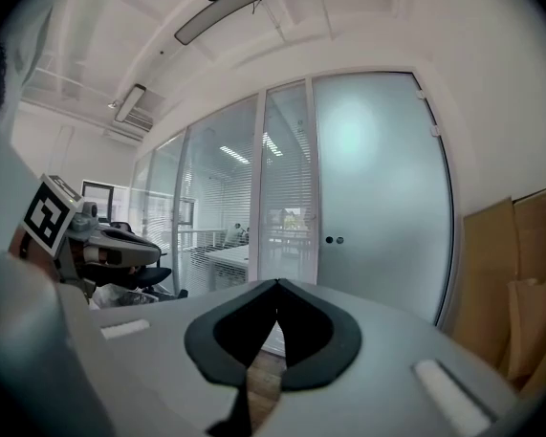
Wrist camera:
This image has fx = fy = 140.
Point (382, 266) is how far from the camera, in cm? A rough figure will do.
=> About 68 cm.
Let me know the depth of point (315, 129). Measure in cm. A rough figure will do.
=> About 84 cm.
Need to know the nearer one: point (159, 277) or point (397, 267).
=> Point (397, 267).
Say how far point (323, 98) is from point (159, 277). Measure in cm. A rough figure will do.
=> About 215 cm.
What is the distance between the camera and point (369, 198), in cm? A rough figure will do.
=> About 72 cm.
